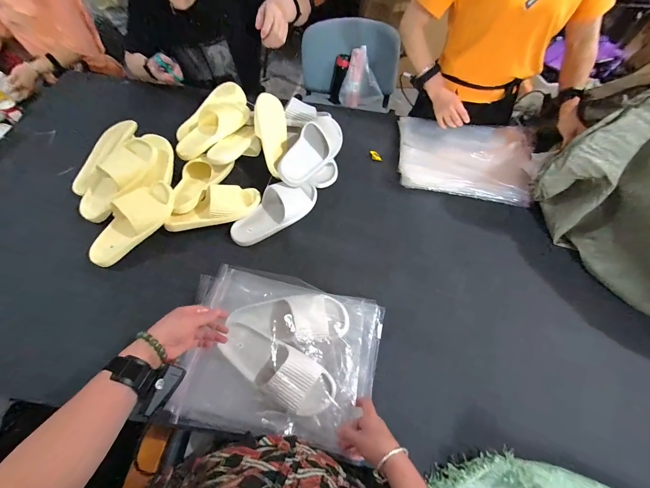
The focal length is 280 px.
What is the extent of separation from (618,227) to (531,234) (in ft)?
0.586

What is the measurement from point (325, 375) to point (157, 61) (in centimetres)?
97.5

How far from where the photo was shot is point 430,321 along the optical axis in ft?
2.960

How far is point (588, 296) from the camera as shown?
0.717 meters

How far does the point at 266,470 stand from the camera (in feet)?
1.019

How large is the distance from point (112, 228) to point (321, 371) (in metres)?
0.609

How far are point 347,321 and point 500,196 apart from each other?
573 mm

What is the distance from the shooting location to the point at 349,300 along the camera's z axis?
651 mm

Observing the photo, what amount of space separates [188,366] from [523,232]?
0.935 meters

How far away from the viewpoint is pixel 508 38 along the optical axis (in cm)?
70.9

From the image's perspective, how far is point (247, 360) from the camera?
0.569m

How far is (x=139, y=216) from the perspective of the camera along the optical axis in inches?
26.59

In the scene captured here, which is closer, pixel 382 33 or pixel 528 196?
pixel 528 196

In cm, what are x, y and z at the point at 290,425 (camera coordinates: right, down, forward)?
(-6.8, 35.4, 54.1)

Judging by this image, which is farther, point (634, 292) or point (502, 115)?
point (502, 115)

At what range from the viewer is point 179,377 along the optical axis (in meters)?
0.423

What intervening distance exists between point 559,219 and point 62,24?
5.963 ft

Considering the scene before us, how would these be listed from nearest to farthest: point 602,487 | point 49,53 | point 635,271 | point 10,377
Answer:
point 602,487 → point 635,271 → point 10,377 → point 49,53

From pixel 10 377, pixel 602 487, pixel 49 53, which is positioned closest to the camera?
pixel 602 487

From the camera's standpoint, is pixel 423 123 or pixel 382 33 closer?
pixel 423 123

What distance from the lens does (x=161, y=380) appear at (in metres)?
0.409

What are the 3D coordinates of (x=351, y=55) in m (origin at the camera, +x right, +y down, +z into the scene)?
(0.125, -0.904, 1.330)

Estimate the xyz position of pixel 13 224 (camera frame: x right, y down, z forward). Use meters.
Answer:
(-0.923, -0.057, 0.821)
